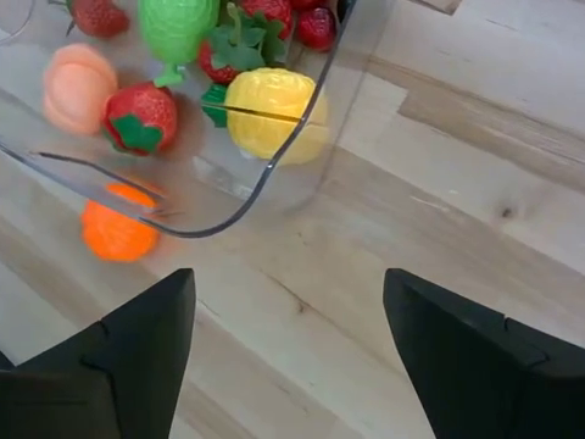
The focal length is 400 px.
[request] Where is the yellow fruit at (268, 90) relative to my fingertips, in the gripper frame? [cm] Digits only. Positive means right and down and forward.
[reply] (-0.8, -4.6, 11.0)
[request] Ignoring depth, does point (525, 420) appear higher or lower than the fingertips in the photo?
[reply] lower
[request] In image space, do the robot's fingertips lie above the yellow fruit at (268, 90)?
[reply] no
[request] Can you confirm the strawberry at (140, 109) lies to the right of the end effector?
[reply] no
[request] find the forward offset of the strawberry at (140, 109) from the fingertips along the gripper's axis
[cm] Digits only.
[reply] 14.5
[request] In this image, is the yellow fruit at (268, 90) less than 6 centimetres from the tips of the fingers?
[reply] no
